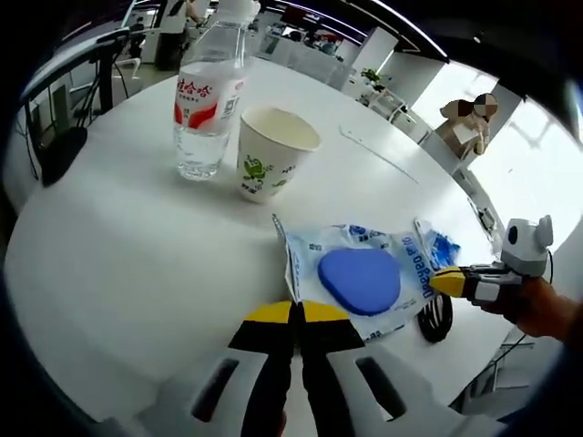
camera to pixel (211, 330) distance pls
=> 4.4 inches
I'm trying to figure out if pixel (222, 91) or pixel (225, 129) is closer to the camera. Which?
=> Pixel (222, 91)
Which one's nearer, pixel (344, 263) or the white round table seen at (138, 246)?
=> The white round table seen at (138, 246)
